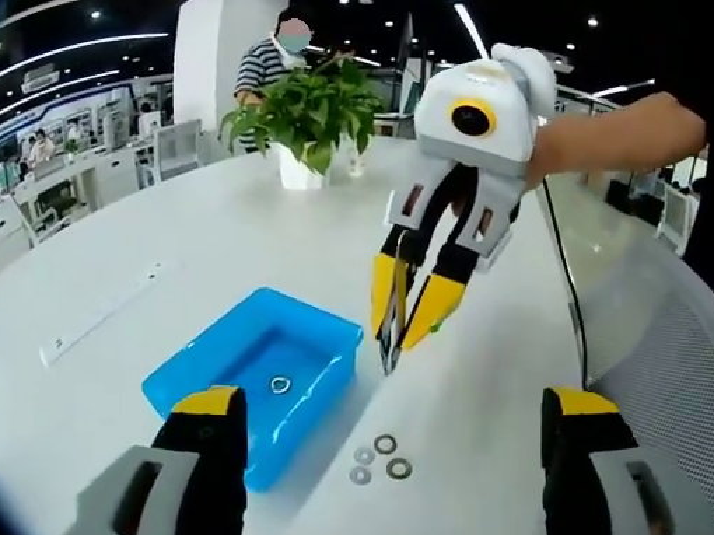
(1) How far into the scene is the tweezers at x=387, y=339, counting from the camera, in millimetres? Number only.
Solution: 167
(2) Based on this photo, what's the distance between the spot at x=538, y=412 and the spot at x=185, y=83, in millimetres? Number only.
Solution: 3851
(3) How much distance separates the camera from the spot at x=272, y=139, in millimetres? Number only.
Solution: 622
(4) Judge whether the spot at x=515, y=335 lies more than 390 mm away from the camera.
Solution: Nope.
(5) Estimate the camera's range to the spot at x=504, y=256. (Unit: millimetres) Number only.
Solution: 469
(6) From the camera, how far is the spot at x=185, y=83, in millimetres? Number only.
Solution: 2483
